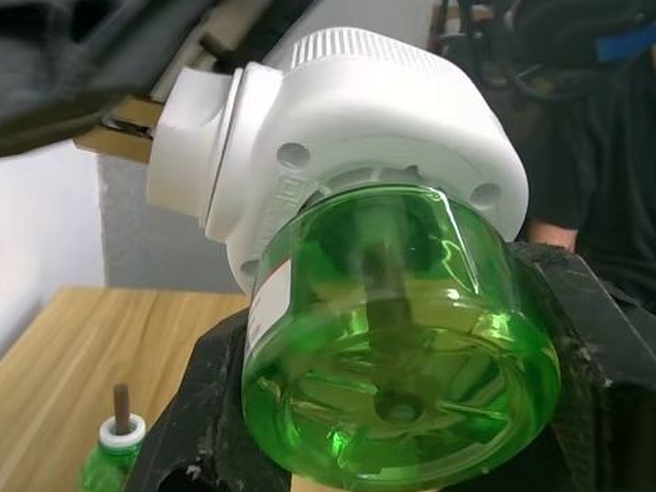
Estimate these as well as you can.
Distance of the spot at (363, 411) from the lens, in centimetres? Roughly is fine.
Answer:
7 centimetres.
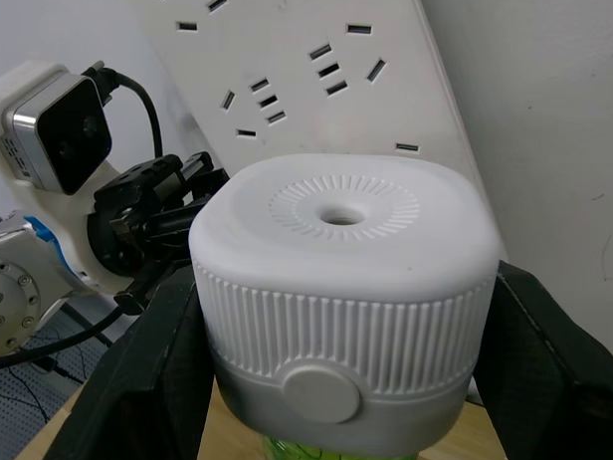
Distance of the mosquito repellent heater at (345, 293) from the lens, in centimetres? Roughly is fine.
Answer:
6 centimetres.
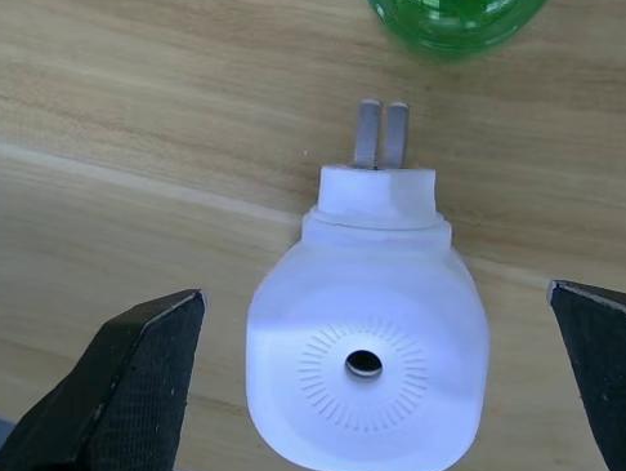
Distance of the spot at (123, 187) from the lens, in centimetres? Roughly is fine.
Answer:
16 centimetres.
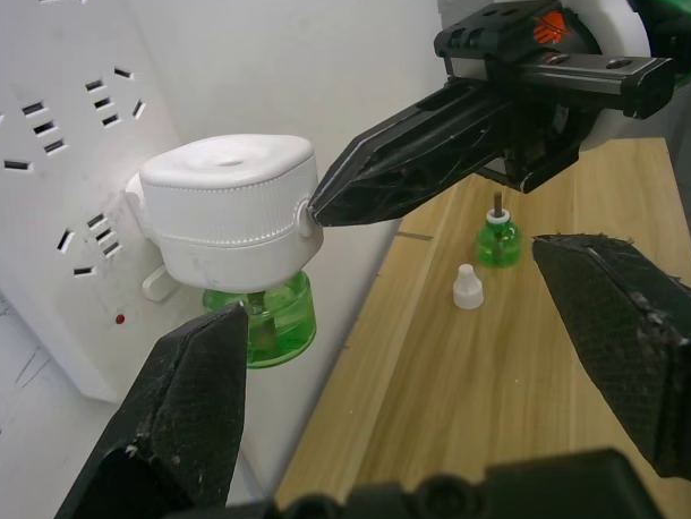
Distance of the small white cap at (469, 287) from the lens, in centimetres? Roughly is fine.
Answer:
43 centimetres.
